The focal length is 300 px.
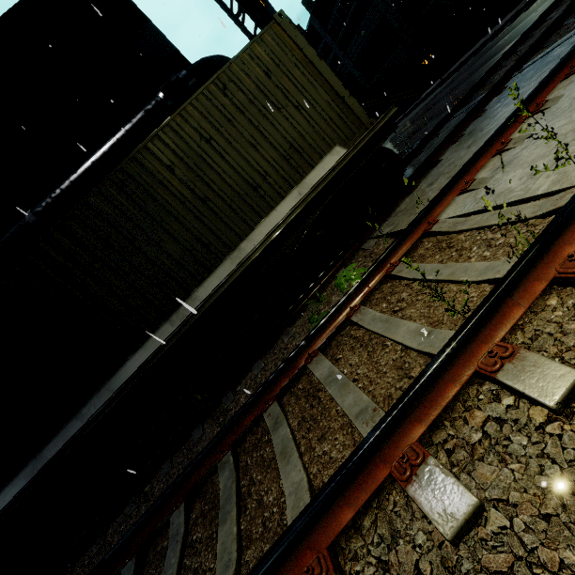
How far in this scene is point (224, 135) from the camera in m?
5.55

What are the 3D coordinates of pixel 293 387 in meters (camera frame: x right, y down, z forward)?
(0.08, 1.25, 3.75)

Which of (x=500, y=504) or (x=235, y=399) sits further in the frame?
(x=235, y=399)

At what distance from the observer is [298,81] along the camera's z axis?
5.76 meters

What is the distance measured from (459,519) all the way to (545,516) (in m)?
0.33

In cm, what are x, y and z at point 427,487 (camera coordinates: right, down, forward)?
(70, 101, 150)

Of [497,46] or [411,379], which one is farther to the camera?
[497,46]

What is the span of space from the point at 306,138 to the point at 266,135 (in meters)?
0.78

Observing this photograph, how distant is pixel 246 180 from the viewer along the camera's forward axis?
18.6ft

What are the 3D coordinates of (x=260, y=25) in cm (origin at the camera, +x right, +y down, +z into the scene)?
(-76, -745, 866)

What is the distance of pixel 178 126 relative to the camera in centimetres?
540

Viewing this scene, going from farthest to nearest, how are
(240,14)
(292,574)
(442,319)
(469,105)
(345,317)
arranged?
(240,14) → (469,105) → (345,317) → (442,319) → (292,574)

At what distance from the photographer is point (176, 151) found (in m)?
5.41

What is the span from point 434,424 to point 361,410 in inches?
25.2

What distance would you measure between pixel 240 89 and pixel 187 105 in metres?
1.02

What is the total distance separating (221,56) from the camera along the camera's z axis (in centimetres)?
899

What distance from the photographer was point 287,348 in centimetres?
521

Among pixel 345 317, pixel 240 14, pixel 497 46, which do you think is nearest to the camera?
pixel 345 317

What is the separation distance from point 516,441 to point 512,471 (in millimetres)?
140

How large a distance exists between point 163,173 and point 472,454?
19.0ft

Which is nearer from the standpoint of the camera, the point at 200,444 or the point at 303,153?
the point at 200,444

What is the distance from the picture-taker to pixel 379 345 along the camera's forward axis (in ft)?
9.81

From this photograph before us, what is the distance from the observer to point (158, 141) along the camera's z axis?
17.6 ft
